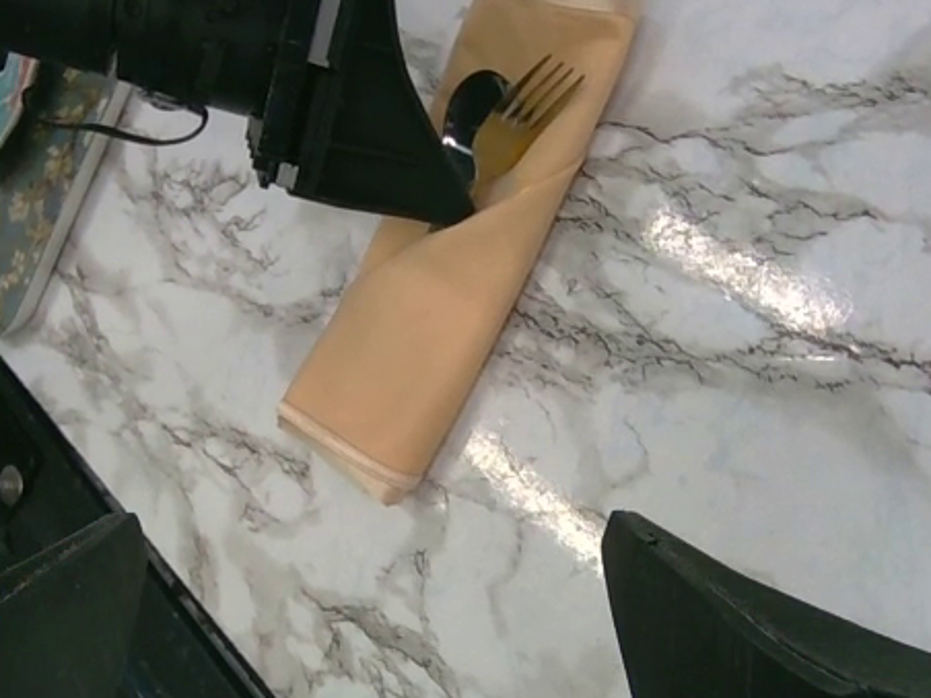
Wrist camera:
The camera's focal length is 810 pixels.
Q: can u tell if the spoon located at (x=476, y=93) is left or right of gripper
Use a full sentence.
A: The lateral correction needed for the spoon located at (x=476, y=93) is to the right.
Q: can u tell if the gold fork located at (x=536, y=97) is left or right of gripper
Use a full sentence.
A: The lateral correction needed for the gold fork located at (x=536, y=97) is to the right.
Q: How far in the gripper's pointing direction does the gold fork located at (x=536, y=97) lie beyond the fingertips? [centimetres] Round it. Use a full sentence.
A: The approach-axis offset between the TCP and the gold fork located at (x=536, y=97) is 26 cm.
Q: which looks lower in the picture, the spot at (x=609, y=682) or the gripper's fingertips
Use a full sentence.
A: In the picture, the spot at (x=609, y=682) appears lower than the gripper's fingertips.
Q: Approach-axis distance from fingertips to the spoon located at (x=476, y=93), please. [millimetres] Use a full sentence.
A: The along-axis distance from the fingertips to the spoon located at (x=476, y=93) works out to 268 mm.
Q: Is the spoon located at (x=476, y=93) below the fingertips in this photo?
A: No.
